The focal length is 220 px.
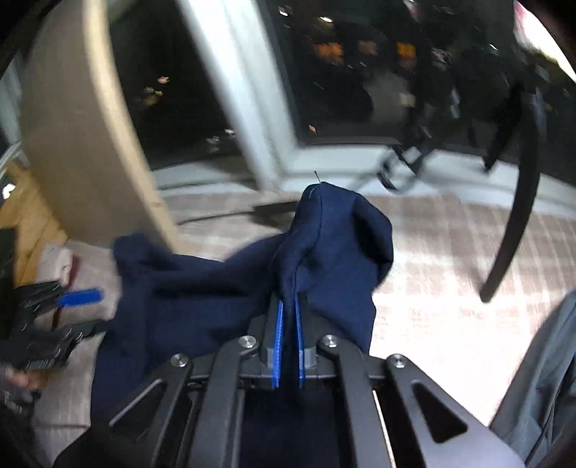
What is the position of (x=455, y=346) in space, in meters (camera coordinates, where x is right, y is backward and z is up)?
(0.116, -0.108, -0.073)

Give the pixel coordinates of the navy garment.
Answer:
(202, 288)

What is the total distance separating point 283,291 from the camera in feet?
0.347

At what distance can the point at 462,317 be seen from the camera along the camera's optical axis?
0.385 ft

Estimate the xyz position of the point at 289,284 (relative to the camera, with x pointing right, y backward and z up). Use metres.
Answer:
(0.001, -0.109, -0.021)

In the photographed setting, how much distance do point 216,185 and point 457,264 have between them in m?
0.289

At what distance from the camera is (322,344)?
7.3 cm

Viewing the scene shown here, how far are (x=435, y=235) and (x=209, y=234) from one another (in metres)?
0.224

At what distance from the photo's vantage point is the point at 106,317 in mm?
200

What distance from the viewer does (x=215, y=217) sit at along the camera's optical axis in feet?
0.809

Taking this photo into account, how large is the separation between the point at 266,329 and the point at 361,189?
17.8 centimetres

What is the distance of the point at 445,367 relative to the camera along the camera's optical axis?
0.103m

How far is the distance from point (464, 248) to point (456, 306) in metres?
0.053

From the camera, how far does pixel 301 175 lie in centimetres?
24.5

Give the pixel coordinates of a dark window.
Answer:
(342, 72)

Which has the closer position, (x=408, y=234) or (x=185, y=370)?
(x=185, y=370)

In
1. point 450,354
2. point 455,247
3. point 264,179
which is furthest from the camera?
point 264,179

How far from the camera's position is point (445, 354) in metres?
0.109

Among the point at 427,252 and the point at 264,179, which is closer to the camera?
the point at 427,252
